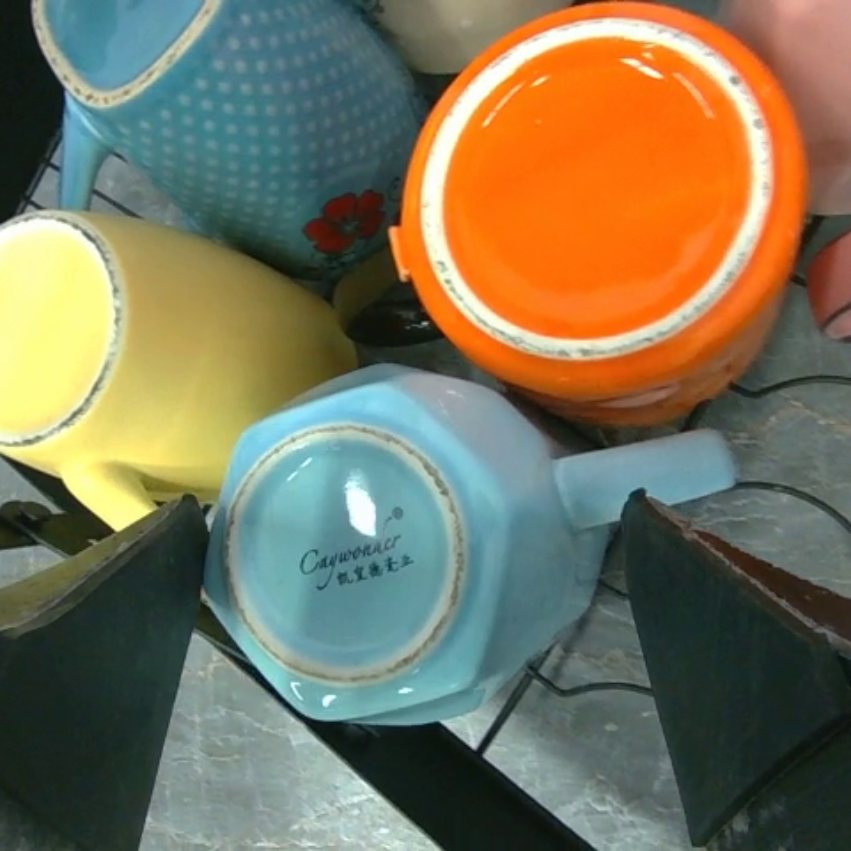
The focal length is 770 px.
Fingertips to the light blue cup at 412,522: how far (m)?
0.023 m
